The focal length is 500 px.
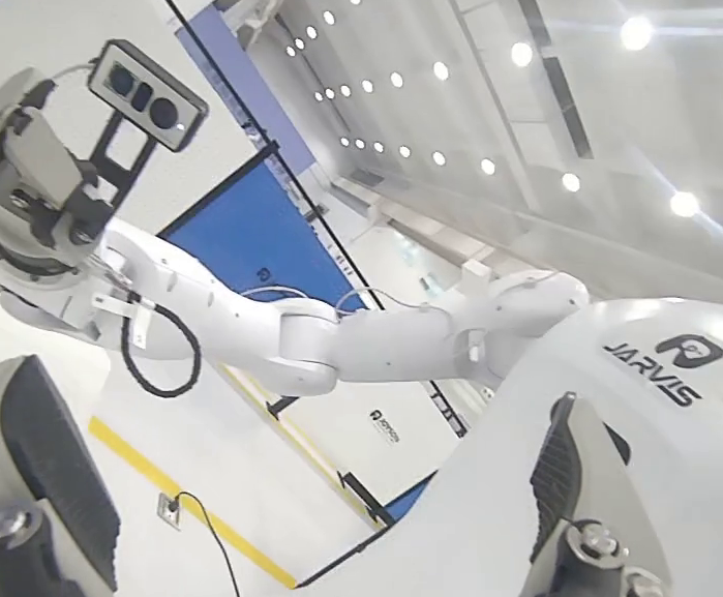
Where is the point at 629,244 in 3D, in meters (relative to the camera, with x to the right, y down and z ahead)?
(2.946, -0.579, 5.738)

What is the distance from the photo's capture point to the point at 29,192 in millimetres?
248

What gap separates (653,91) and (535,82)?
128.9 cm

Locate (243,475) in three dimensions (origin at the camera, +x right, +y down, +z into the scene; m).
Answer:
(-0.612, 0.915, 2.450)

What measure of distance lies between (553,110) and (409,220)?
205.7 centimetres

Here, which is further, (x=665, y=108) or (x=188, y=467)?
(x=665, y=108)

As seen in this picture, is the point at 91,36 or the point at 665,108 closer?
the point at 91,36

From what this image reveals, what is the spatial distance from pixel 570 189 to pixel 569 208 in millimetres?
287

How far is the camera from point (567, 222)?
643.7 cm

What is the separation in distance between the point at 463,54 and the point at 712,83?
2.741 metres

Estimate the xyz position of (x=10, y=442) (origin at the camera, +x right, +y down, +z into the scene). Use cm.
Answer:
(-6.6, 2.6, 8.4)

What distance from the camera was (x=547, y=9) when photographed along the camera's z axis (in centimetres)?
489.3

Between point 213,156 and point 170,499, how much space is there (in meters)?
1.999

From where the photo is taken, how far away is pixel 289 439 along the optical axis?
3.582 metres

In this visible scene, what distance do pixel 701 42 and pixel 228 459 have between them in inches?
175.92

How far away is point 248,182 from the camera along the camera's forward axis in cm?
305.6

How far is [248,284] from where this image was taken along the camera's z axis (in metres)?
3.250

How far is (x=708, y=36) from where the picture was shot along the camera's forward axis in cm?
390.0

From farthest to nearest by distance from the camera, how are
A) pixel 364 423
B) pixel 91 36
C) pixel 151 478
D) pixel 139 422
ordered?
pixel 364 423 > pixel 91 36 > pixel 139 422 > pixel 151 478

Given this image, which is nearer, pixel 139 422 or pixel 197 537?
pixel 197 537

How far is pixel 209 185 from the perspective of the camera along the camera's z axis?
300.9 cm

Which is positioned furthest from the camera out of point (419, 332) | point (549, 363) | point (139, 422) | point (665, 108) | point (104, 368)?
point (665, 108)

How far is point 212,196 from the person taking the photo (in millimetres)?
3027
